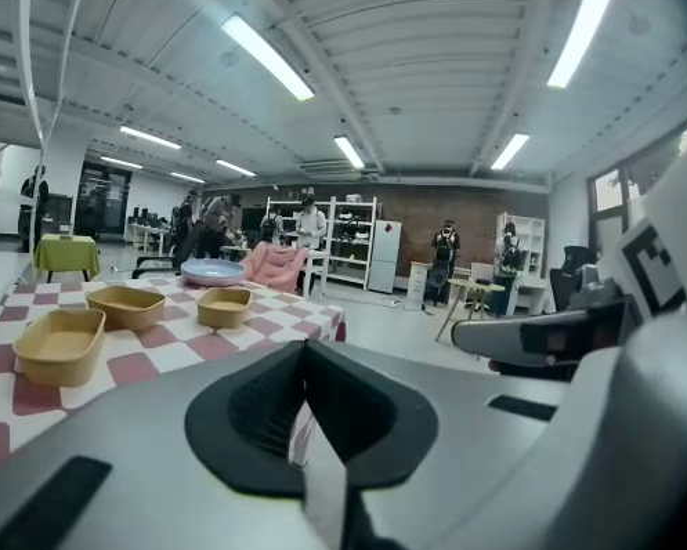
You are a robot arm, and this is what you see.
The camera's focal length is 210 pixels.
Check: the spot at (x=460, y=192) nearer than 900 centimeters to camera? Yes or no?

Yes.

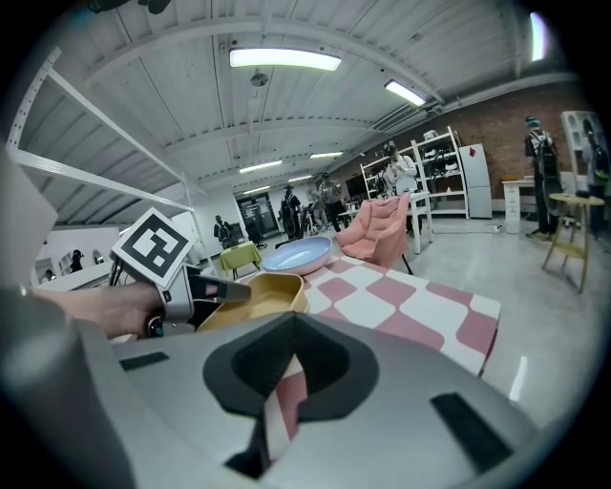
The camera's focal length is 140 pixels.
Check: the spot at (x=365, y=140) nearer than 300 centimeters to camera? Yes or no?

No.

